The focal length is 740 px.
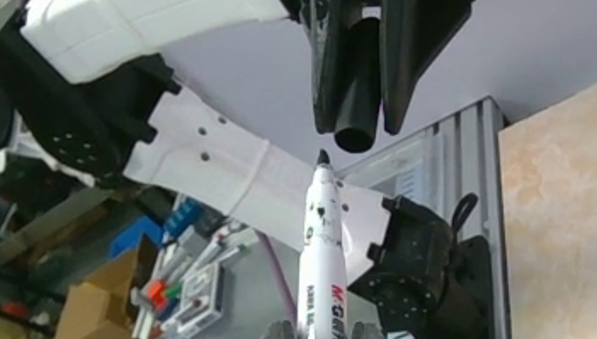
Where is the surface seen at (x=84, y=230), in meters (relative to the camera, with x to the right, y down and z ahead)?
(-1.044, 0.306, 3.677)

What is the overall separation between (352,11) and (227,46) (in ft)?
2.17

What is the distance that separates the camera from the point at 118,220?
3.42 meters

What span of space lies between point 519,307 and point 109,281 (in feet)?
7.74

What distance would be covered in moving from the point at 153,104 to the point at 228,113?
0.41 metres

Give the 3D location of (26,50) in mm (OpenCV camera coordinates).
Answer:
(-166, -72, 472)

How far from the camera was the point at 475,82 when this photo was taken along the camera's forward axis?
841 millimetres

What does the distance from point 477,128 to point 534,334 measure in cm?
29.7

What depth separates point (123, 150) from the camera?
51.7 cm

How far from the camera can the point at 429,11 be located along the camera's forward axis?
0.23 m

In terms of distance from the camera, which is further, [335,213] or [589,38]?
[589,38]

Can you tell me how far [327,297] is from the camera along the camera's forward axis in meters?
0.14

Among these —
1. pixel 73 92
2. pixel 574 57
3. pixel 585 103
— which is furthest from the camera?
pixel 574 57

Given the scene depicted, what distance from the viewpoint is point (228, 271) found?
39.82 inches

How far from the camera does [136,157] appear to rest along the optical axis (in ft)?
1.71

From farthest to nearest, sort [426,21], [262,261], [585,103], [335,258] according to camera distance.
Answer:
[262,261] → [585,103] → [426,21] → [335,258]

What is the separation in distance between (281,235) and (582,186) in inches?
11.81

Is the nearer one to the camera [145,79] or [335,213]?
[335,213]

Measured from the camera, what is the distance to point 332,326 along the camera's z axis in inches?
5.16

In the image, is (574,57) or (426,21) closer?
(426,21)

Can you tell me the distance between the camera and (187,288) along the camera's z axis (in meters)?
1.02

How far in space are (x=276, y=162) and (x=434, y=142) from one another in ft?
1.22

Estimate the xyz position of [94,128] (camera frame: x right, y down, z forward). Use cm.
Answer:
(-13.4, -2.6, 50.1)
